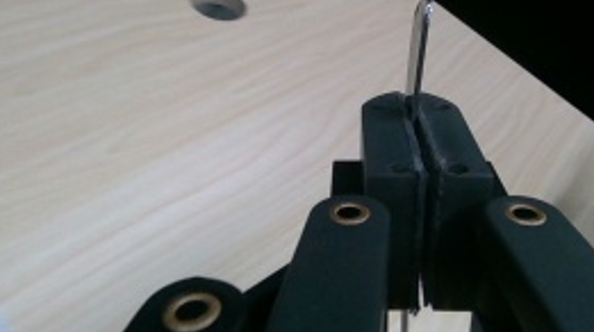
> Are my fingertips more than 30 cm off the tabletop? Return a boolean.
False
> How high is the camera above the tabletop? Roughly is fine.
The camera is at 27 cm.
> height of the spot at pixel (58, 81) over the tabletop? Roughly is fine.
Its height is 0 cm.
